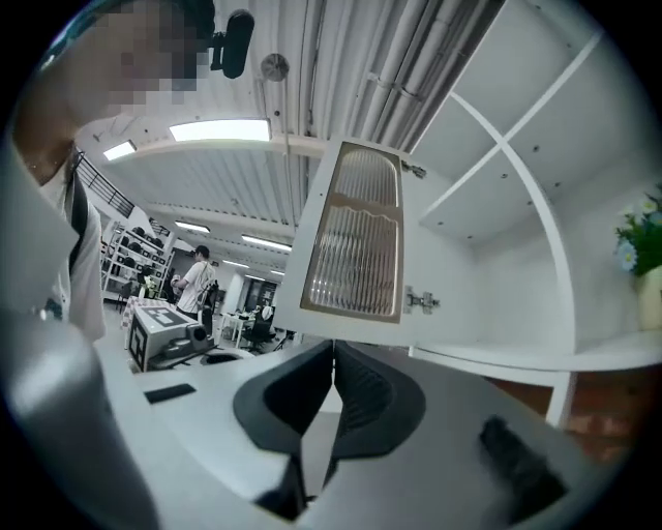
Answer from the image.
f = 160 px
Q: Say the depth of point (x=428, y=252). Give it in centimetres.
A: 37.1 cm
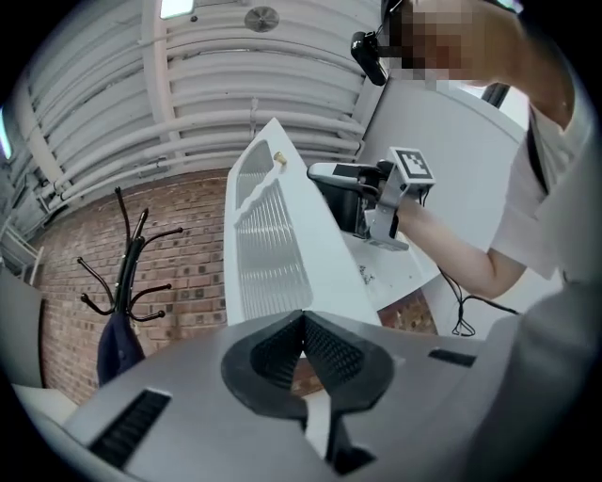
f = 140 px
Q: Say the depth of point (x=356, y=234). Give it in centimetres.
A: 22.6 cm
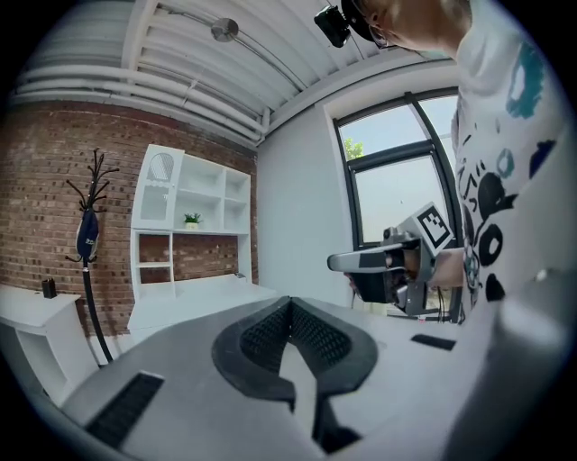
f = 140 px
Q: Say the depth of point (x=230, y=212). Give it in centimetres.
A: 145.8 cm
